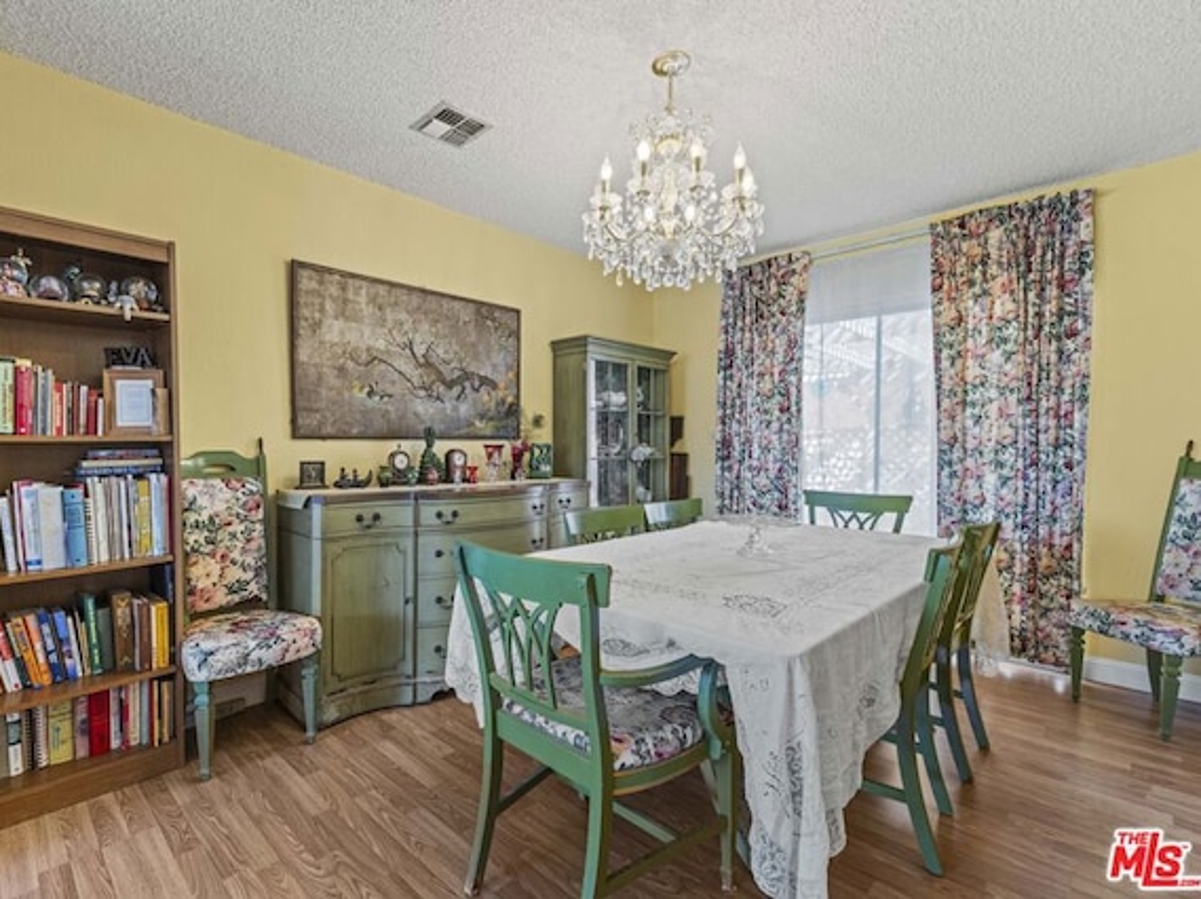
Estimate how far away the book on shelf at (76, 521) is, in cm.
206.9
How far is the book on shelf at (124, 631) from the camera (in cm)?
217.6
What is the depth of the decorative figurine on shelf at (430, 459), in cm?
322.9
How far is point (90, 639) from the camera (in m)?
2.129
